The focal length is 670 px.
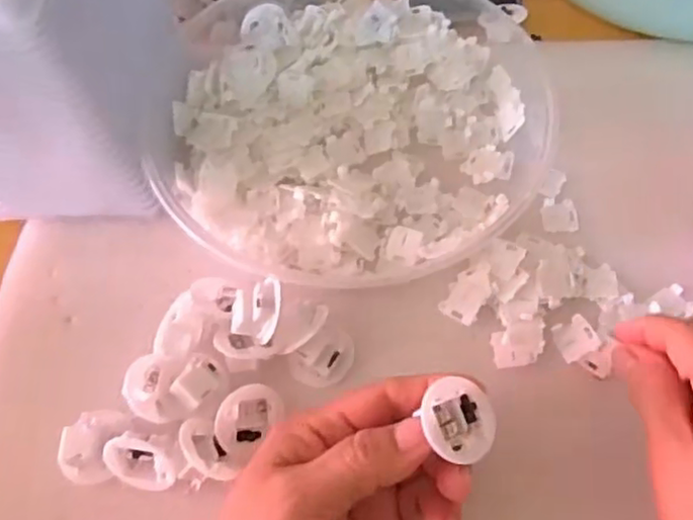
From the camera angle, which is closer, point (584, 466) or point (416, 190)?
point (584, 466)

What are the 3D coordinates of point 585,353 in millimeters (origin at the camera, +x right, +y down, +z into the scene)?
(120, 47, 329)

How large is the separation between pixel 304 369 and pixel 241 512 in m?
0.09

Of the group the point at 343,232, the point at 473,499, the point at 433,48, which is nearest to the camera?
the point at 473,499

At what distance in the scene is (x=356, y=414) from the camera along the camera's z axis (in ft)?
0.92

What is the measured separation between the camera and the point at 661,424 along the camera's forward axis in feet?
0.85

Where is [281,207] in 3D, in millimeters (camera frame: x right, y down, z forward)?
(-35, -29, 376)

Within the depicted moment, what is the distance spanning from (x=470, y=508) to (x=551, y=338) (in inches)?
3.59

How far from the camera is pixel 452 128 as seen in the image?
403 mm

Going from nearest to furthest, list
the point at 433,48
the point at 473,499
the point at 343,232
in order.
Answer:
the point at 473,499 → the point at 343,232 → the point at 433,48

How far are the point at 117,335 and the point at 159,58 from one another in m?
0.15

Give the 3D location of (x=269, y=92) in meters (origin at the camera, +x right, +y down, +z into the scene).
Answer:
(-0.047, -0.104, 0.420)

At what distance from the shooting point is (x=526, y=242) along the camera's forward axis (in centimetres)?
36.4

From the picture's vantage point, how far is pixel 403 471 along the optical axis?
0.25m

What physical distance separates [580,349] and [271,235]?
171 mm

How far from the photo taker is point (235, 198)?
0.39 meters

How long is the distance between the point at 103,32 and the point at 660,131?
1.097ft

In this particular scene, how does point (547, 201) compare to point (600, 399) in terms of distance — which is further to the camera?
point (547, 201)

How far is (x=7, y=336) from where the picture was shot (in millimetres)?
354

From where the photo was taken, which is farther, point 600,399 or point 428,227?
point 428,227

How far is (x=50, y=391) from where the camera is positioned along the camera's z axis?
343 mm

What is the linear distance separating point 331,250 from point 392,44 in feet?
0.51

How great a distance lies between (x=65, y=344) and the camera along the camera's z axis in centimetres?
35.9
